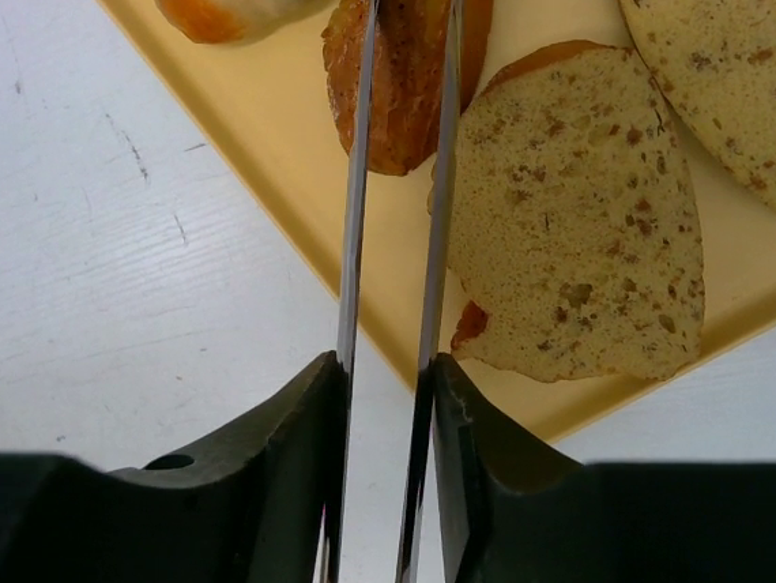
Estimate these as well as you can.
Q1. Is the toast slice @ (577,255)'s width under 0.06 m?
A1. No.

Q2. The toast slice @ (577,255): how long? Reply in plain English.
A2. I'd put the toast slice @ (577,255) at 0.115 m.

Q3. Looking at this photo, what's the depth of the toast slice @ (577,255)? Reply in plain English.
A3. Somewhere near 0.181 m.

